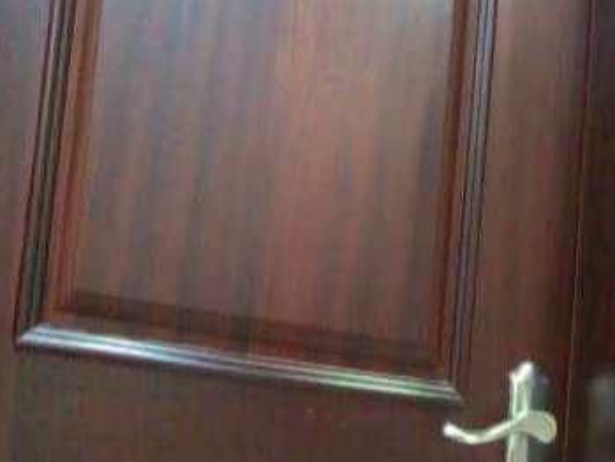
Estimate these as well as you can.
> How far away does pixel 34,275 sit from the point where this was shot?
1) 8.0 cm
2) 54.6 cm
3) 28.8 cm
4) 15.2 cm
2)
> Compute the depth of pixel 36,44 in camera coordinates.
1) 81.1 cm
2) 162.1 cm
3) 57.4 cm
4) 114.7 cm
3)
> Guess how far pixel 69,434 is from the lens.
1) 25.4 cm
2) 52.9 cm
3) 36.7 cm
2)
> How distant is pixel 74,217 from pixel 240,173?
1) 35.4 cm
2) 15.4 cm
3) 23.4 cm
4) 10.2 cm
2)
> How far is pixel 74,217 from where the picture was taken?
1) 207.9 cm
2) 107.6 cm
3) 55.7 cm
3)
